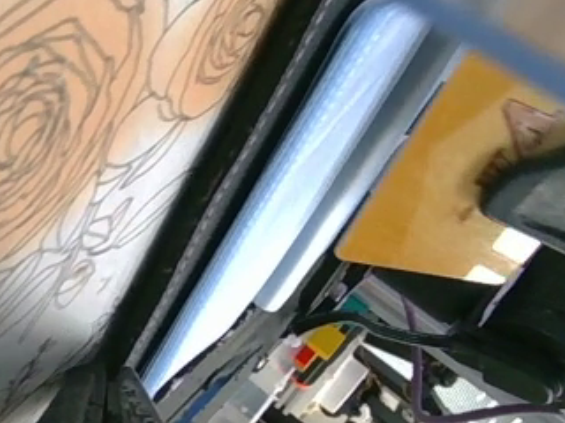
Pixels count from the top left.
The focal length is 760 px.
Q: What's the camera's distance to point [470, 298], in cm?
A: About 43.7 cm
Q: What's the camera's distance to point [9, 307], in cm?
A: About 9.3 cm
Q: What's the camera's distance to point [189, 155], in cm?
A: About 12.0 cm
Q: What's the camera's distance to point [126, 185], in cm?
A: About 10.5 cm
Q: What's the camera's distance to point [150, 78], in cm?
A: About 9.1 cm
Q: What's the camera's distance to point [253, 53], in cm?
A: About 11.8 cm
